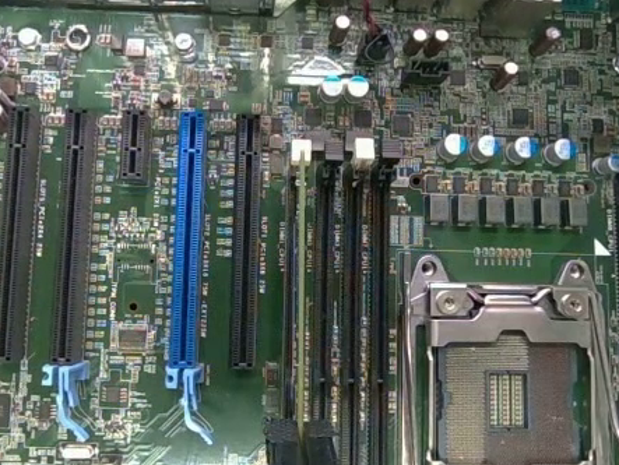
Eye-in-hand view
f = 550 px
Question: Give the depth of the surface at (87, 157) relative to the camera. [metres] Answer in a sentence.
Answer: Its depth is about 0.196 meters.

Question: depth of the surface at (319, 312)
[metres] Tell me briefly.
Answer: 0.200 meters, roughly.

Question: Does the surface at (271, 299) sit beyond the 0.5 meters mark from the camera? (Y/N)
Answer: N

